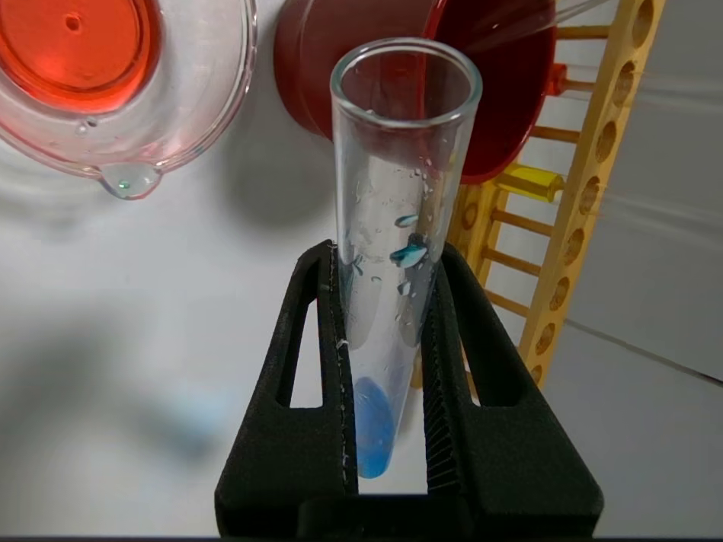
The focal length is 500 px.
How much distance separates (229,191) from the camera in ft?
0.727

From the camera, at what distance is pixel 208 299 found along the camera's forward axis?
9.16 inches

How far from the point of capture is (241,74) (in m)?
0.206

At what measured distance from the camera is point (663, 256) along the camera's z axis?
44.2cm

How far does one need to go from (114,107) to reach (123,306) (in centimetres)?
8.0

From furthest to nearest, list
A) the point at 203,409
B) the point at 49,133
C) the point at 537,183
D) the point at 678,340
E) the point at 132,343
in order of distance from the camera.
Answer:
the point at 678,340
the point at 537,183
the point at 203,409
the point at 132,343
the point at 49,133

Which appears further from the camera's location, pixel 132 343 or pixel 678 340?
pixel 678 340

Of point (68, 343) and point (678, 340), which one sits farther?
point (678, 340)

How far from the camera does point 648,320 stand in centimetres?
45.5

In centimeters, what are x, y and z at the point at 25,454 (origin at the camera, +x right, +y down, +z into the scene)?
(-13.6, 7.4, 19.1)

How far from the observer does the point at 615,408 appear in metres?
0.482

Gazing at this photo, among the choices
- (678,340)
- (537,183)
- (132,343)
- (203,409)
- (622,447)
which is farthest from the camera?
(622,447)

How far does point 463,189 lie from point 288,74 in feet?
0.506

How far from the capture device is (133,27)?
17.1 centimetres

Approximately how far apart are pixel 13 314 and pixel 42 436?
5.7cm

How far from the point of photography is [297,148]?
0.241 meters

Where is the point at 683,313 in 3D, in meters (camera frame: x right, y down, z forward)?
(0.275, 0.036, 0.436)

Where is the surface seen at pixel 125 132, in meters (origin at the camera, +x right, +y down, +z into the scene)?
(-0.088, -0.051, 0.181)

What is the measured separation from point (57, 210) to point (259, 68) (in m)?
0.100

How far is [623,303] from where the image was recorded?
46.9cm

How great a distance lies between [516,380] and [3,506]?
8.35 inches

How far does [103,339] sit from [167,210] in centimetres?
6.0

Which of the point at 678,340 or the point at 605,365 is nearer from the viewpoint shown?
the point at 678,340
